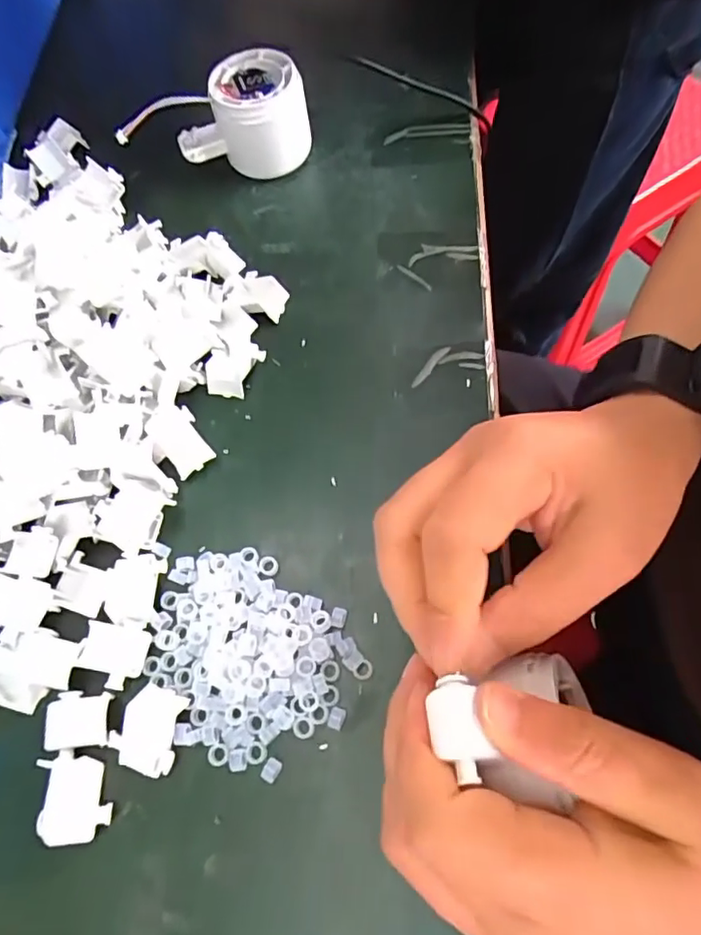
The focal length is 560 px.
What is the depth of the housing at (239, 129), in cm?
35.9
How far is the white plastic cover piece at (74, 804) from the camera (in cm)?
23.6
